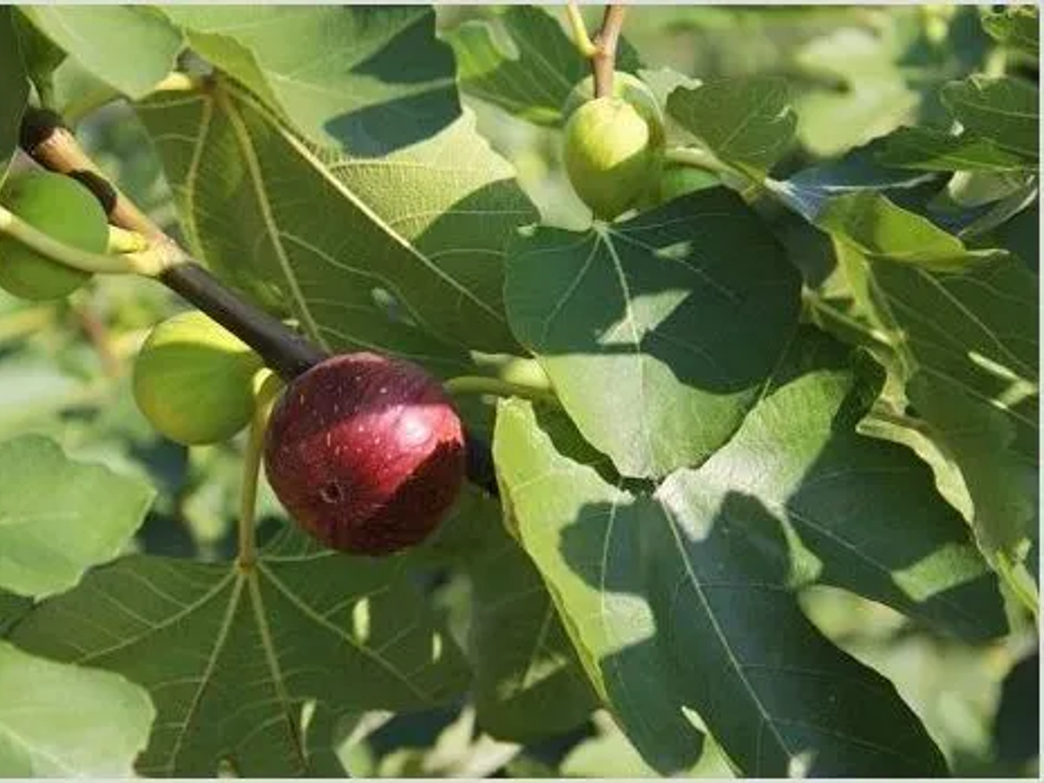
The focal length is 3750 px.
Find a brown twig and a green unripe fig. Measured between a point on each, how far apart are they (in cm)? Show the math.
Brown twig: pixel (194, 274), depth ≈ 95.5 cm
Green unripe fig: pixel (194, 380), depth ≈ 96.1 cm
Offset in the image plane ≈ 2.7 cm
Depth offset = 96.1 - 95.5 = 0.6 cm
Total distance = √(offset in the image plane² + depth offset²) = √(2.7² + 0.6²) = 2.8 cm
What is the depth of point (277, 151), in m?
1.00
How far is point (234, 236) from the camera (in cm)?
103.6
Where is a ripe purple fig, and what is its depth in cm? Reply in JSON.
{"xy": [364, 454], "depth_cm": 91.9}
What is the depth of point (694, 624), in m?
0.93
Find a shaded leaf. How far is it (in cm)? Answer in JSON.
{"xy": [746, 577], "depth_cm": 94.8}
